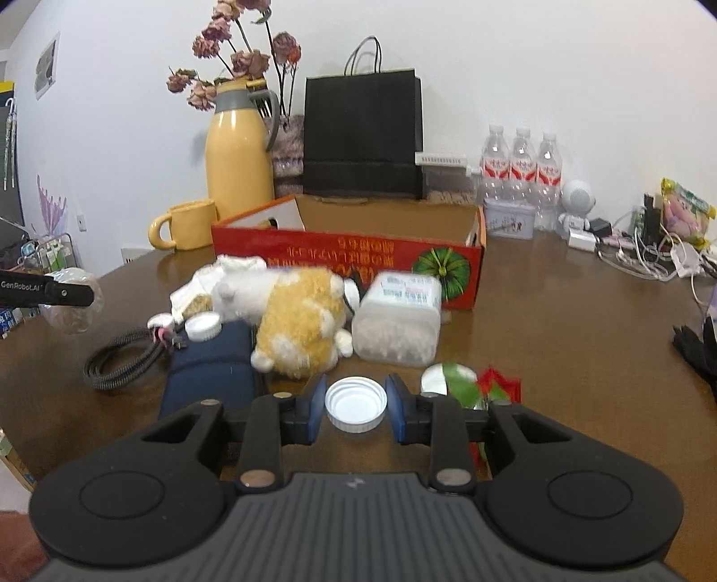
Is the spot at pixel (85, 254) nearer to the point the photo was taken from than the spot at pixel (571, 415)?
no
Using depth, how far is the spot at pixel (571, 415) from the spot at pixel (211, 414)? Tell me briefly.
About 23.1 cm, straight-line.
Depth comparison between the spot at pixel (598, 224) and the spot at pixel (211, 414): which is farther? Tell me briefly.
The farther one is the spot at pixel (598, 224).
